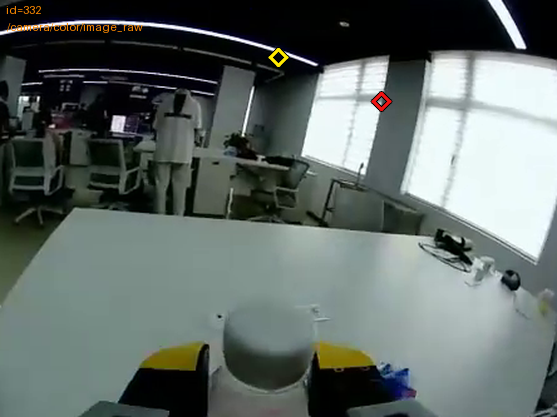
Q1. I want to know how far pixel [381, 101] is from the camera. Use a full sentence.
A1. Measured from the camera, pixel [381, 101] is 3.20 metres away.

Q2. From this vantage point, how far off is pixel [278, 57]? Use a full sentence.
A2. The camera's distance to pixel [278, 57] comes out to 4.76 metres.

